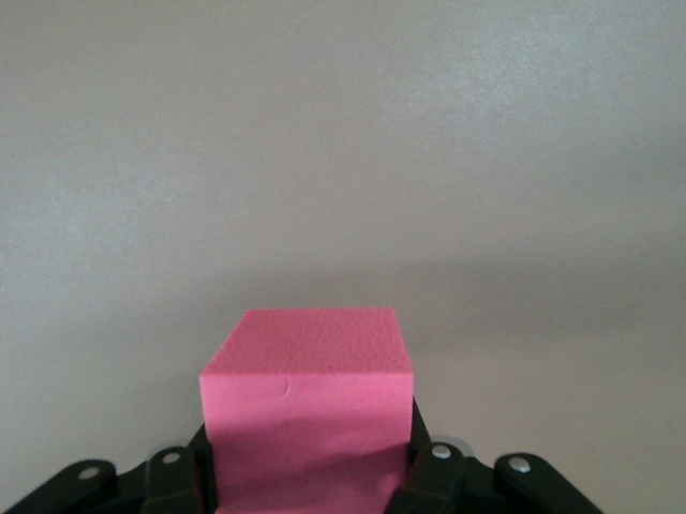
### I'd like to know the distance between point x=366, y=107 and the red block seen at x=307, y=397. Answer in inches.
Around 7.8 inches.

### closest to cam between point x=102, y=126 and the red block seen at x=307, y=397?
The red block seen at x=307, y=397.

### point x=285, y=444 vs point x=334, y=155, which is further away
Point x=334, y=155.

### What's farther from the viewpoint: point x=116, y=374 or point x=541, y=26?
Point x=116, y=374.

